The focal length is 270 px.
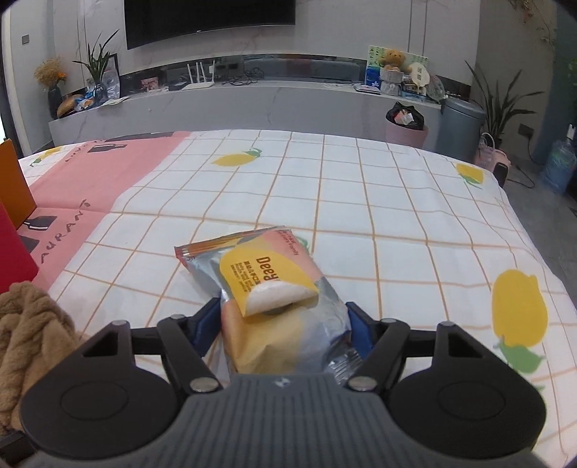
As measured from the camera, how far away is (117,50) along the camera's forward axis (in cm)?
133.3

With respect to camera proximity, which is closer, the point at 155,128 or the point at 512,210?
the point at 512,210

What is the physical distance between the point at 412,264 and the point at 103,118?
83.81 inches

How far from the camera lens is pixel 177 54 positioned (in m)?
1.377

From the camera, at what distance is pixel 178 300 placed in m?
0.165

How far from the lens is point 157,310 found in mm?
159

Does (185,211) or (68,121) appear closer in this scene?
(185,211)

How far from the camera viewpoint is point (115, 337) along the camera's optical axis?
0.224ft

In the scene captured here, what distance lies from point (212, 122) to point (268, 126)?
1.133 feet

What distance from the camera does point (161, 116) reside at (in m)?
1.462

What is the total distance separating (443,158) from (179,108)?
61.21 inches

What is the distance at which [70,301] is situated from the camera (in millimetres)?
157

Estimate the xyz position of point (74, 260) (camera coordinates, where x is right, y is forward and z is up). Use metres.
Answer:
(-0.189, 0.189, -0.016)

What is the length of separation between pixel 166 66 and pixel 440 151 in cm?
181.9

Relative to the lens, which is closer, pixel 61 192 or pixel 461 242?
pixel 461 242

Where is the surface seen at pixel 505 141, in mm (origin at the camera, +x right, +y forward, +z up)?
(1601, 1369, 738)

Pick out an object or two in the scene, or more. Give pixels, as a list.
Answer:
- brown cloth (32, 331)

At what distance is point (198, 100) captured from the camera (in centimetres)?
137.9
